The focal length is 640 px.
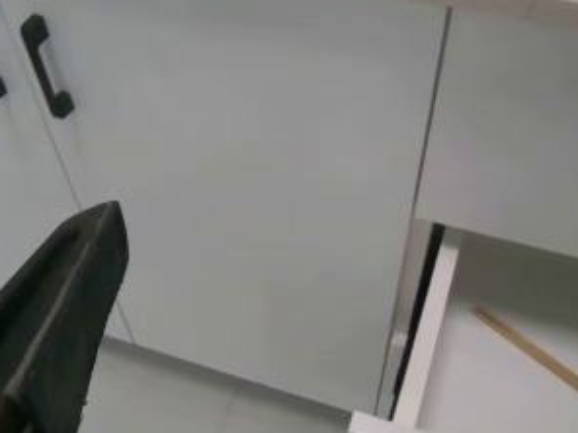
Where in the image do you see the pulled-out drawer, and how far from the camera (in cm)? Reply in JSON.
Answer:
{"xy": [477, 394], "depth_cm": 64.3}

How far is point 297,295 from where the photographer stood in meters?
0.717

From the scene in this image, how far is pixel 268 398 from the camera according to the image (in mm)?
997

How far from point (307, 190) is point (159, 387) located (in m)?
0.563

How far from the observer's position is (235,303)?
30.46 inches

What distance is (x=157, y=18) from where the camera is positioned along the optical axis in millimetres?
501

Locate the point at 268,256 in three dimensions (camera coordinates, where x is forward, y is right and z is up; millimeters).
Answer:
(683, -23, -42)

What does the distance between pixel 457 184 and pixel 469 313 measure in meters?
0.241

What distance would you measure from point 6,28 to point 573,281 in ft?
2.119

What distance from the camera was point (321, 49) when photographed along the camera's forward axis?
470 millimetres

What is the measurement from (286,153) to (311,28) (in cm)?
13.0

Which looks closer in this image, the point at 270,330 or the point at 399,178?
the point at 399,178

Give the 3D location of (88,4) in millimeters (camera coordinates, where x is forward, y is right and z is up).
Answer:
(514, -157, 166)

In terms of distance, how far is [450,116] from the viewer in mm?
475

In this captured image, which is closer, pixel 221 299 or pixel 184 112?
pixel 184 112

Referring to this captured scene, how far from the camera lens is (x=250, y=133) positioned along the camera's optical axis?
55.9 centimetres

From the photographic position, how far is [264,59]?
0.495 m

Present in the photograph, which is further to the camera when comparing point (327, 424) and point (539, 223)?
point (327, 424)
